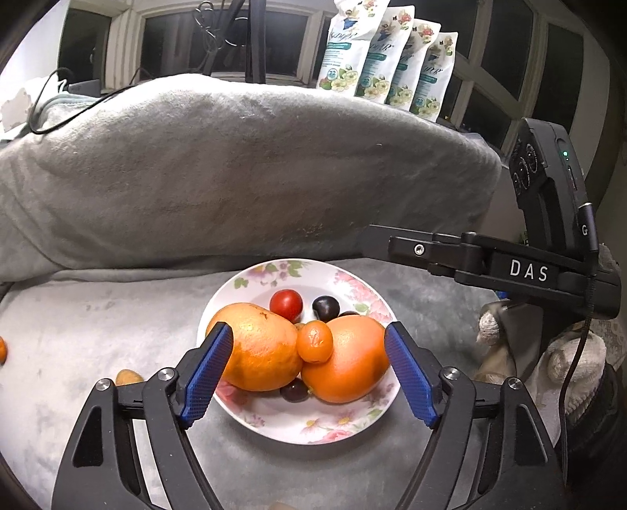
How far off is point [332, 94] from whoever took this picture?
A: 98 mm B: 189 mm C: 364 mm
B
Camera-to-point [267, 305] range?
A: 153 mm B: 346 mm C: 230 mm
C
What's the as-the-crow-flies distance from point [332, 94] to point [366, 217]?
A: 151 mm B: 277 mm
A
